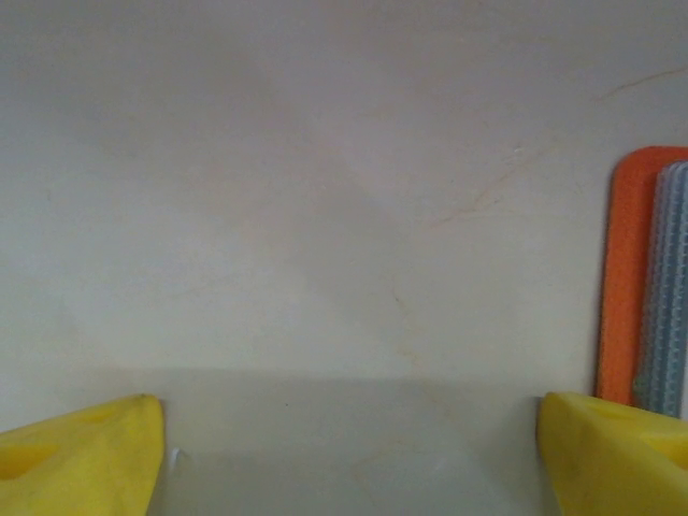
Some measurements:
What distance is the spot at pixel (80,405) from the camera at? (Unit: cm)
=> 9 centimeters
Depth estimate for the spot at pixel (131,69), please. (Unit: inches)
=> 4 inches
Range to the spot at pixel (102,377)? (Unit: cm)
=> 9 centimeters
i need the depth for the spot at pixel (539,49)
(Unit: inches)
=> 4 inches
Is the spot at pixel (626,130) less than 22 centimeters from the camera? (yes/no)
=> Yes
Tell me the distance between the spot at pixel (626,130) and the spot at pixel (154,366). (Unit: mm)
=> 116 millimeters
